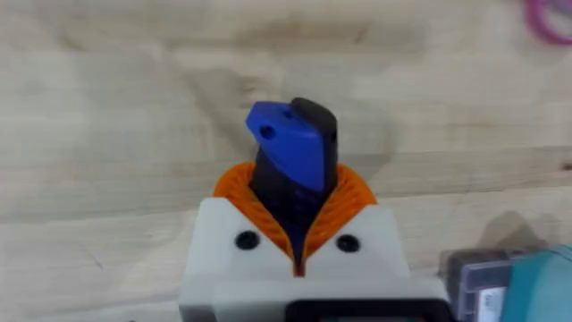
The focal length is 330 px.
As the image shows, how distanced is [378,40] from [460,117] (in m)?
0.12

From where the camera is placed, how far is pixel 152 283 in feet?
1.00

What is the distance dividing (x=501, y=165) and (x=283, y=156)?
11.30 inches

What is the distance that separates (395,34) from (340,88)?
7.0 centimetres

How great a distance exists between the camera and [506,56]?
319 mm

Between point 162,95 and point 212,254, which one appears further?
point 162,95

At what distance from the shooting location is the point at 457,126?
0.33 meters

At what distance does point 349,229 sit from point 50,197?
0.875 feet

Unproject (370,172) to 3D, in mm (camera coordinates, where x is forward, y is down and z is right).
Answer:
(322, 16, 79)

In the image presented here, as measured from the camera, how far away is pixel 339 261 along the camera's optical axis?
0.12 metres

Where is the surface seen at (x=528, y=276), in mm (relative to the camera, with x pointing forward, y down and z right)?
(313, 116, 229)

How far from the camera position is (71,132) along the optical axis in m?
0.27

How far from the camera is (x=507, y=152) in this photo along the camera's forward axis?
34.3 centimetres

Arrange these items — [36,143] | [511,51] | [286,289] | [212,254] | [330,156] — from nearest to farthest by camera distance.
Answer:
[286,289] → [212,254] → [330,156] → [36,143] → [511,51]

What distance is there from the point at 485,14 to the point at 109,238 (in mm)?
402

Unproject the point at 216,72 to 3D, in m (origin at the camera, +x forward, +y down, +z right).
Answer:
(0.279, -0.071, -0.062)

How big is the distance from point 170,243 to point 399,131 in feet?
0.79

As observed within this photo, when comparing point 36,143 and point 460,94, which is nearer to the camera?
point 36,143

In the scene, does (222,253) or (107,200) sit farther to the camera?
(107,200)

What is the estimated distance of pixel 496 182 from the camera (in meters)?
0.35

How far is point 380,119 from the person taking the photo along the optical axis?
312 mm

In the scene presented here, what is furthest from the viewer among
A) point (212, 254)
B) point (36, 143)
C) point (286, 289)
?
point (36, 143)

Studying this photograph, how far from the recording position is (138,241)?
0.30 m
